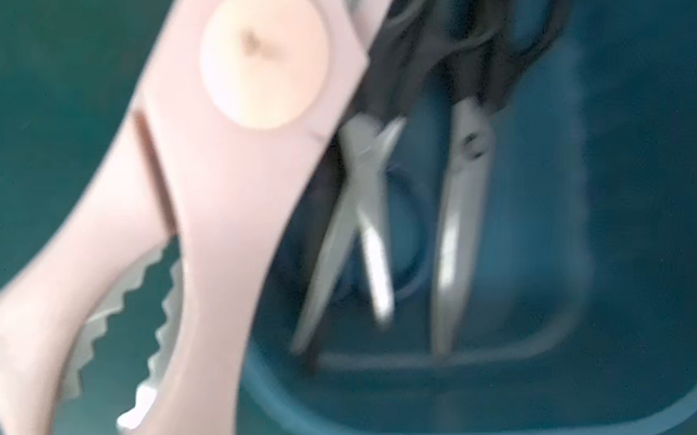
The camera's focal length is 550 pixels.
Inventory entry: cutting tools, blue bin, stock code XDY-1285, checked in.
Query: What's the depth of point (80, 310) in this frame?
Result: 71mm
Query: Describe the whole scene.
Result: A pale pink tool with a round, cream-coloured disc and jagged inner edges fills the left side of the view, close to the camera. Behind it, scissors with dark handles and silver blades lie in a blue bin. The picture is blurry, and the area to the left of the bin is dark green.
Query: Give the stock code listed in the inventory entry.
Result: The stock code is XDY-1285.
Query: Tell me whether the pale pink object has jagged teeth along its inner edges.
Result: Yes, the pale pink object has jagged teeth along its inner edges.
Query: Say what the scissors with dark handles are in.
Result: The dark-handled scissors are in a blue bin.
